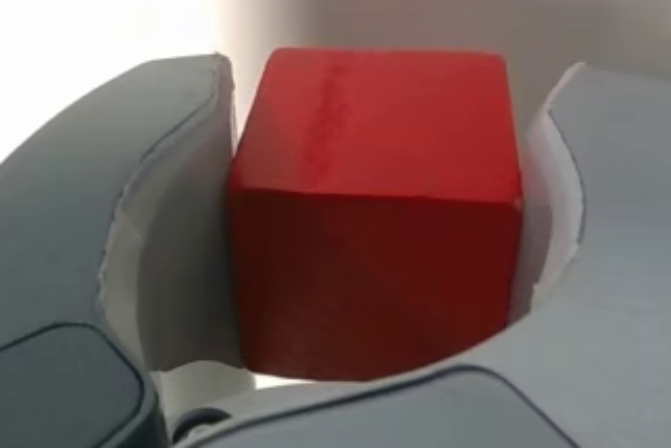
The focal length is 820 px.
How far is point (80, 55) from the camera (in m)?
0.198
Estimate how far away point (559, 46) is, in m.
0.165
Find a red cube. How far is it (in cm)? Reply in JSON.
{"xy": [394, 253], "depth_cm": 10.7}
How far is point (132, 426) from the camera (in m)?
0.067
